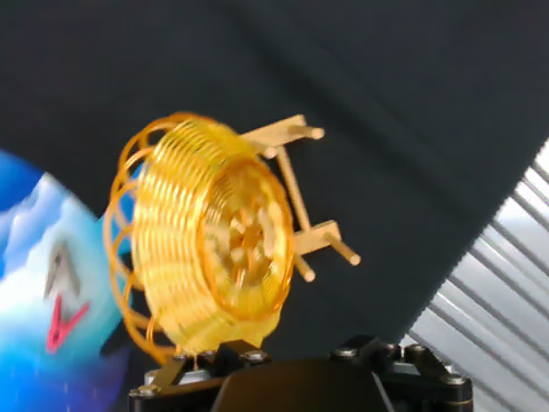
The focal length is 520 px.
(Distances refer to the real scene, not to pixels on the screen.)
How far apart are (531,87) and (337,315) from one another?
0.33 m

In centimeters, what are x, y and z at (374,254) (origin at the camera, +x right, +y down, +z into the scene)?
(11.2, 5.5, 57.4)

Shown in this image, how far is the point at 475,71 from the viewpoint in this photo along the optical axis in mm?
543

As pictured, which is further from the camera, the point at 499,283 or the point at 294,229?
the point at 499,283

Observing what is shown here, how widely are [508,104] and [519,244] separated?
165mm

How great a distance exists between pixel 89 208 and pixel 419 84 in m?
0.36

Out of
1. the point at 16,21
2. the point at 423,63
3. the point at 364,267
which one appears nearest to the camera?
the point at 16,21

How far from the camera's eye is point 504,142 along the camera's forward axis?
565 mm

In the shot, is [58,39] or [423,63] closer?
[58,39]

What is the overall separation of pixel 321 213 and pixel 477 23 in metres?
0.26

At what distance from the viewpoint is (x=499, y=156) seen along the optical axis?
1.862 ft

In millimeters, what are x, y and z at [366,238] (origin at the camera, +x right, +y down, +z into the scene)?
(102, 36, 568)

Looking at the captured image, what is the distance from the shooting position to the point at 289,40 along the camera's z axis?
51.2 centimetres

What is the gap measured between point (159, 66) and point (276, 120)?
122 mm

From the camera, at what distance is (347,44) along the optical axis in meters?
0.52

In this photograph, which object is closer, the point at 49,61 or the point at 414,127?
the point at 49,61

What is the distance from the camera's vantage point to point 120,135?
51.1cm

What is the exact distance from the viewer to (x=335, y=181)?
1.800ft

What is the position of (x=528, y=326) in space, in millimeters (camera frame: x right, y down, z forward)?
(316, 150, 625)

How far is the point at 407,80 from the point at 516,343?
35.6 centimetres

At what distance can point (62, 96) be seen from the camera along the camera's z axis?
497 millimetres

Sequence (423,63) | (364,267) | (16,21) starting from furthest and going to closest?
(364,267)
(423,63)
(16,21)

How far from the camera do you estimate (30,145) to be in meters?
0.50
